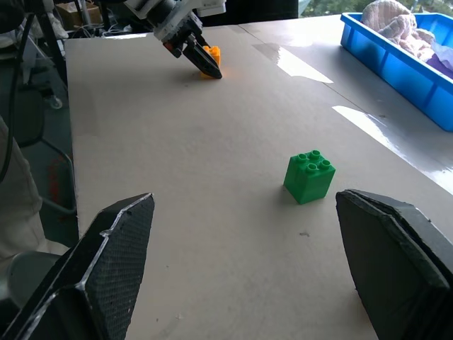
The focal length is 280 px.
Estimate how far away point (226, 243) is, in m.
0.230
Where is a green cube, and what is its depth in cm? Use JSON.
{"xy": [310, 173], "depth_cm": 24.4}
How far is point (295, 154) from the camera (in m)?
0.318
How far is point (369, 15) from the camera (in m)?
0.536
